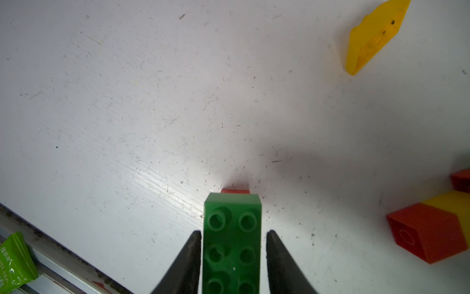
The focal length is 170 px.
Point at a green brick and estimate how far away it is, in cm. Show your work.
Pixel: (232, 211)
Edges: (203, 243), (260, 245)
Size in the image = sqrt((260 - 203)^2 + (245 - 243)^2) = 57 px
True size ≈ 2.9 cm
Depth = focal length * true size / size in the image = 170 * 2.9 / 57 = 8.6 cm
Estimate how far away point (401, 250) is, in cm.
18.2
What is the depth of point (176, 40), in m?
0.19
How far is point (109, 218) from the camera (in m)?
0.19
